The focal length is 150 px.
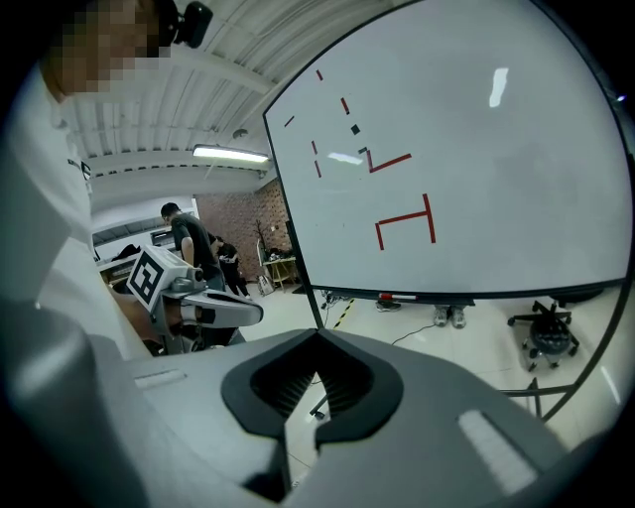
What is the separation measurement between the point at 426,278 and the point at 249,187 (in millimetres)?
3838

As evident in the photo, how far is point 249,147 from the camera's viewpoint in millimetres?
2243

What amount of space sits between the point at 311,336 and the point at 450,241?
389mm

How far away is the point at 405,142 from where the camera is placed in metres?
0.287

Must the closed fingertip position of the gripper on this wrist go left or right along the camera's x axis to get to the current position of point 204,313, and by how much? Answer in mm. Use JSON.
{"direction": "left", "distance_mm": 134}

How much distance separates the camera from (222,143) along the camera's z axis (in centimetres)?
178.2

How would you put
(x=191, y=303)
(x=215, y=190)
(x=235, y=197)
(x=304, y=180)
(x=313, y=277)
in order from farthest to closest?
1. (x=235, y=197)
2. (x=215, y=190)
3. (x=313, y=277)
4. (x=304, y=180)
5. (x=191, y=303)

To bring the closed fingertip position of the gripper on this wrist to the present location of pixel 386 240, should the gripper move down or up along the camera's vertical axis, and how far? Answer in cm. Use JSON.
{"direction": "up", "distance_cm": 9.1}

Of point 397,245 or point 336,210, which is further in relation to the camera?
point 336,210

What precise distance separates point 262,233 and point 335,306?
2.569 metres

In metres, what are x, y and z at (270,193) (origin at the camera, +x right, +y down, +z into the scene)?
(-1.096, -1.378, 3.202)

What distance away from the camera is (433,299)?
1.113 feet

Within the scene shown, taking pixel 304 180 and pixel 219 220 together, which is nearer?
pixel 304 180

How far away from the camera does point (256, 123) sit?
5.731 ft

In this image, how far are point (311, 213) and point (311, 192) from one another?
0.079 meters

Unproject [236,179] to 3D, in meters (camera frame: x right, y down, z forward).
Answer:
(-1.802, -1.659, 2.864)

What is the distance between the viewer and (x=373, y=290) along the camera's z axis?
0.477 metres

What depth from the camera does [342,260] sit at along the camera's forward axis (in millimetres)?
528

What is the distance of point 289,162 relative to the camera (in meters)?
0.553

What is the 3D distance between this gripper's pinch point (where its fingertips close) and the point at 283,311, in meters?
2.540

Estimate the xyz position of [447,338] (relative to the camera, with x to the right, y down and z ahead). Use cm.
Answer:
(116.6, 76.3, 98.3)

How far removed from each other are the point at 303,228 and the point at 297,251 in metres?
0.114

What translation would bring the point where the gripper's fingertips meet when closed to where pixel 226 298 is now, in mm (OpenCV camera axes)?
(-132, 14, 96)

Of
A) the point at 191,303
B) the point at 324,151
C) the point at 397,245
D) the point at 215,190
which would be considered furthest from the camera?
the point at 215,190

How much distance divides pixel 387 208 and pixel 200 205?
5442 millimetres

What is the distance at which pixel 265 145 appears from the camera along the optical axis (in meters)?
2.350

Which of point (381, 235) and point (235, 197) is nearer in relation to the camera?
point (381, 235)
